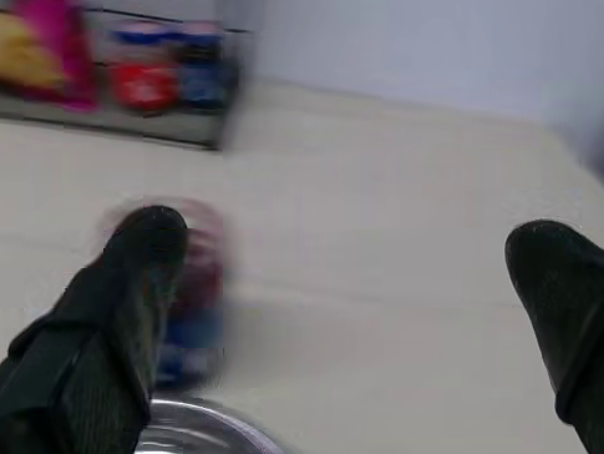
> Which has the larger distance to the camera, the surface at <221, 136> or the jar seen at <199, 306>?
The surface at <221, 136> is more distant.
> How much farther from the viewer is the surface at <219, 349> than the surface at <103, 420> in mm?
My estimate is 202 mm.
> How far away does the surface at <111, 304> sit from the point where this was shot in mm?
I'd say 69 mm.
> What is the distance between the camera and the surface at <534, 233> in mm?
Close to 97 mm.
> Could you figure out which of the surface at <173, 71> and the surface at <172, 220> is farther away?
the surface at <173, 71>
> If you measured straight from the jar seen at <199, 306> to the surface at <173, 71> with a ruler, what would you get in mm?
It's about 337 mm.
